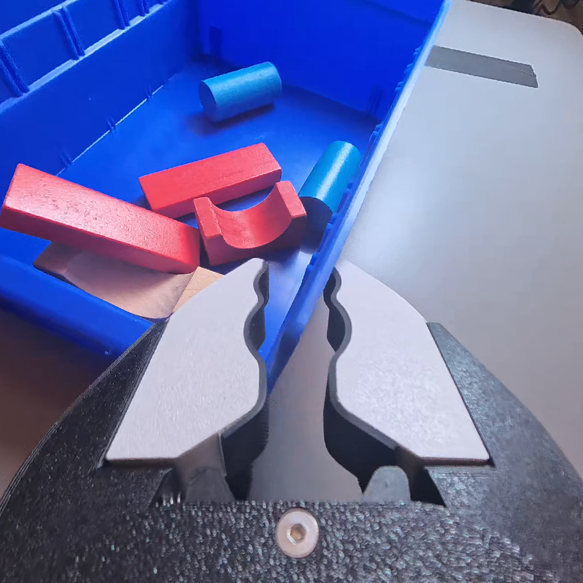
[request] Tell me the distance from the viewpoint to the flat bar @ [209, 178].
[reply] about 223 mm
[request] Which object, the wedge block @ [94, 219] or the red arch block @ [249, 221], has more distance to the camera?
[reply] the red arch block
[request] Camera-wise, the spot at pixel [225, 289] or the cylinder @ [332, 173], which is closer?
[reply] the spot at pixel [225, 289]
